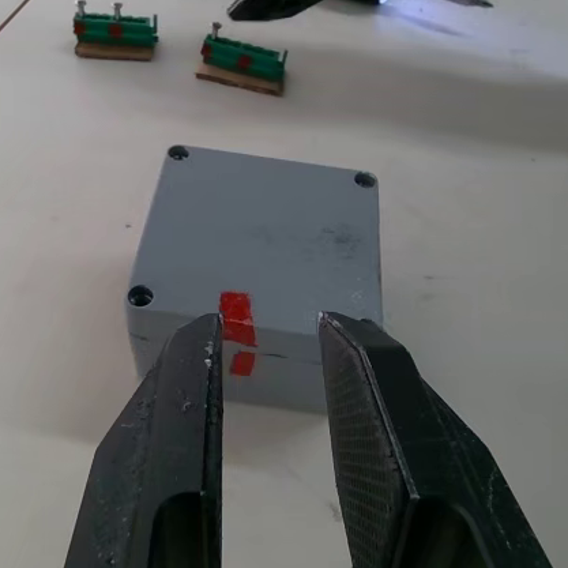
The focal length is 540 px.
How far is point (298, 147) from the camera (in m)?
0.275
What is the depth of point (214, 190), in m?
0.181
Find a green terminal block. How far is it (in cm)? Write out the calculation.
Position in the image: (115, 36)
Edge pixels: (74, 28), (157, 34)
Size in the image = √((157 - 74)² + (34 - 28)²) = 83 px
Physical size ≈ 4.6 cm
Depth = focal length × physical size / size in the image = 540 × 4.6 / 83 = 29.9 cm
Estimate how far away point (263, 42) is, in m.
0.324
